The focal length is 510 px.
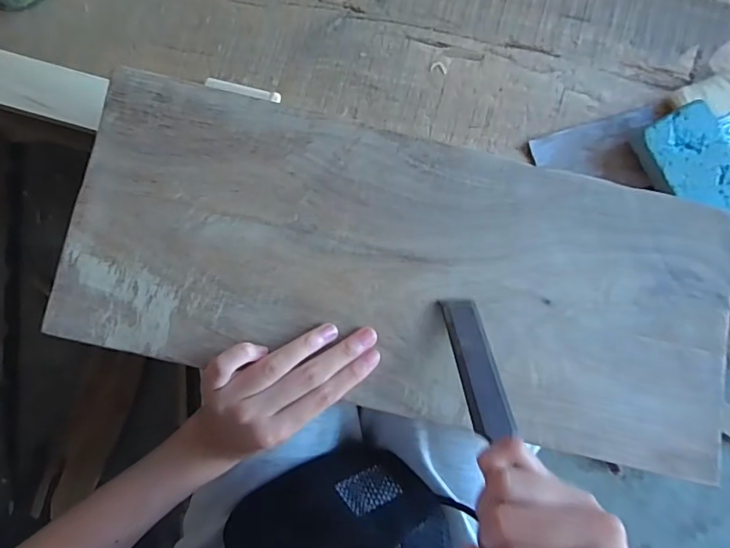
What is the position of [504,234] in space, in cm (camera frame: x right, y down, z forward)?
(9.8, -3.0, 38.6)

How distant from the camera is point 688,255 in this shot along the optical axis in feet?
1.345

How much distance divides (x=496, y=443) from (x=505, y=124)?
0.304 metres

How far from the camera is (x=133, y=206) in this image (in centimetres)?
33.9

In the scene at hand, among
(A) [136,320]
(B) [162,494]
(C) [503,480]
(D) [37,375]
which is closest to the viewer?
(C) [503,480]

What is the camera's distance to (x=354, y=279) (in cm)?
36.1

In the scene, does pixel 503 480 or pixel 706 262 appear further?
pixel 706 262

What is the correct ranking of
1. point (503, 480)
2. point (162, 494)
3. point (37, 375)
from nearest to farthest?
point (503, 480), point (162, 494), point (37, 375)

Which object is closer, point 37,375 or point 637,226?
point 637,226

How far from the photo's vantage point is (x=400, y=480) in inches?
16.47

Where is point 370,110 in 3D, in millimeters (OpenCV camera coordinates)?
(3, -155, 482)

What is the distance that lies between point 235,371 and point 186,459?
10.3 centimetres

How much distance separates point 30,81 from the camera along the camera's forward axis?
16.44 inches

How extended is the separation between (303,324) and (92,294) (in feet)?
0.474

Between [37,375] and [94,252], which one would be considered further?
[37,375]

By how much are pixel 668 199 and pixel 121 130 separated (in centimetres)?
40.6

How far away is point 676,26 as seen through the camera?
511 mm

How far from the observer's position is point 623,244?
40.4cm

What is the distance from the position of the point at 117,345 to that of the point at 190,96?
0.186 m

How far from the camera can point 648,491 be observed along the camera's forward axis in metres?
0.800

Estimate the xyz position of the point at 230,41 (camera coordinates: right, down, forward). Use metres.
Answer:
(-0.131, -0.226, 0.473)

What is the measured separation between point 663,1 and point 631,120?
0.405ft

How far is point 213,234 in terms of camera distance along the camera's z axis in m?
0.348
